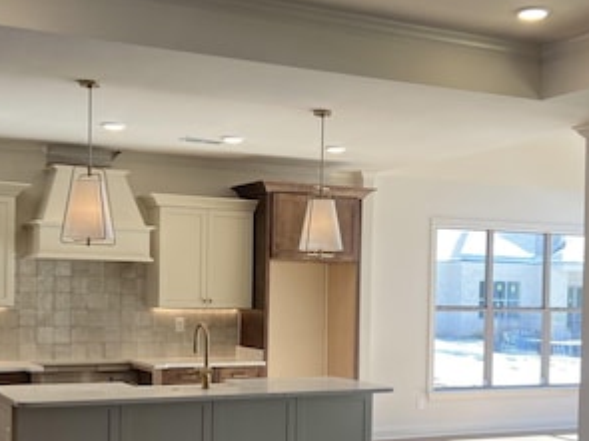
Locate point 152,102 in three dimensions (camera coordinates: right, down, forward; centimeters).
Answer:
(-84, -69, 572)

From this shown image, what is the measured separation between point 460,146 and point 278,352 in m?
2.78

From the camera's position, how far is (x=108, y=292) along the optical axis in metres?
7.82

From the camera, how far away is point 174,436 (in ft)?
17.3

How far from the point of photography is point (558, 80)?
5300 millimetres

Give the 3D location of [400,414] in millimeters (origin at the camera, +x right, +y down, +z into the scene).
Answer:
(1009, 1845, 8858)

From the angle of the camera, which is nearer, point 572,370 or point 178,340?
point 178,340

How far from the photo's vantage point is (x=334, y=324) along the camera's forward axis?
29.0ft

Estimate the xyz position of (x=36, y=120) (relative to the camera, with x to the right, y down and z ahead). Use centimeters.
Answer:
(-171, -65, 637)

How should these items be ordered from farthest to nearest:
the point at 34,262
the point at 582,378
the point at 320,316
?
1. the point at 320,316
2. the point at 34,262
3. the point at 582,378

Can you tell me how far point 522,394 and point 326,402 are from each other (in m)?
4.34

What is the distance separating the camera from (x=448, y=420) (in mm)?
9066

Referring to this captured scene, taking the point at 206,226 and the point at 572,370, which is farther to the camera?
the point at 572,370

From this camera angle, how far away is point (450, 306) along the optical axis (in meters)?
9.29

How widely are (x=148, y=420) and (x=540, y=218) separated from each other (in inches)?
226

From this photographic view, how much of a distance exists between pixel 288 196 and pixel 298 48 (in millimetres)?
3344

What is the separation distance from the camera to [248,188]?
822 centimetres

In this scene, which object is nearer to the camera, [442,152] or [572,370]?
[442,152]

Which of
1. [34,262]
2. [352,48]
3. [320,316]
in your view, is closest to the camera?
[352,48]

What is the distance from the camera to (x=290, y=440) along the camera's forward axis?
5615 millimetres

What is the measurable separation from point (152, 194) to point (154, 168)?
34cm

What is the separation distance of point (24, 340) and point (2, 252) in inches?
30.3

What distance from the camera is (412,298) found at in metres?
9.04
